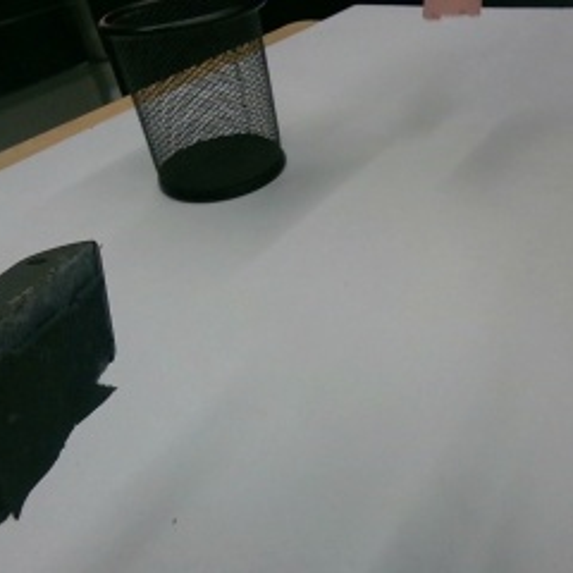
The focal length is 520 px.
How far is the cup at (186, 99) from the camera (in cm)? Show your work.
True size: about 7.6 cm
Edge pixels: (135, 106), (270, 89)
Apparent size = sqrt((270 - 135)^2 + (106 - 89)^2) = 136 px
Distance from the camera = focal length * true size / apparent size = 520 * 7.6 / 136 = 29.1 cm
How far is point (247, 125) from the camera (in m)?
0.30
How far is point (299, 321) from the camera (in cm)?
21.9
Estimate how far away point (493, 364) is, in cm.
18.8
